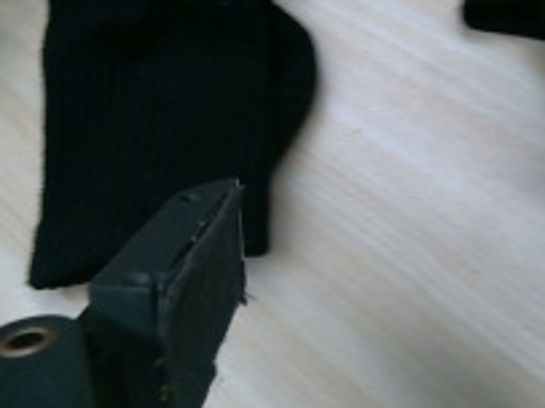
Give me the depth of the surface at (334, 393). About 14.5 cm from the camera.
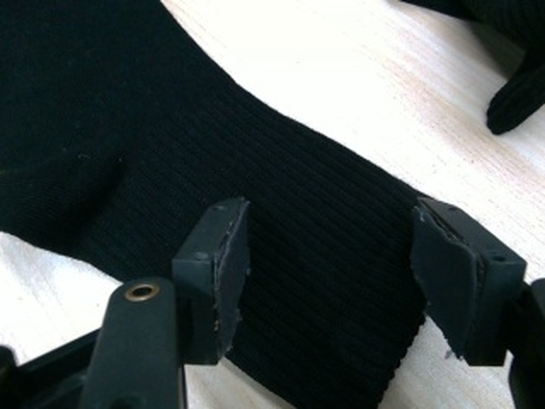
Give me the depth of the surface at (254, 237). About 10.1 cm from the camera.
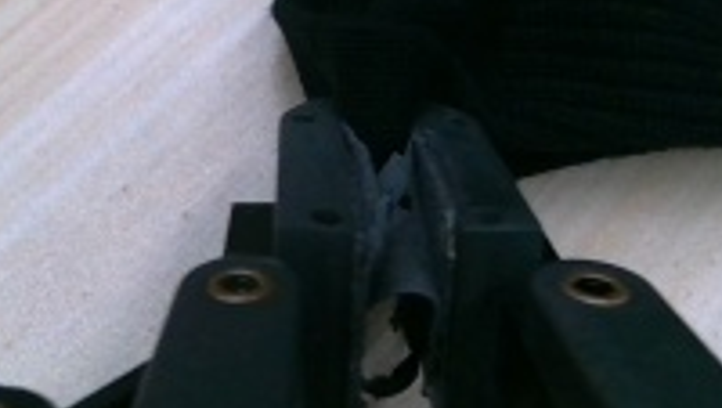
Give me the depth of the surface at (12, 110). About 12.0 cm from the camera.
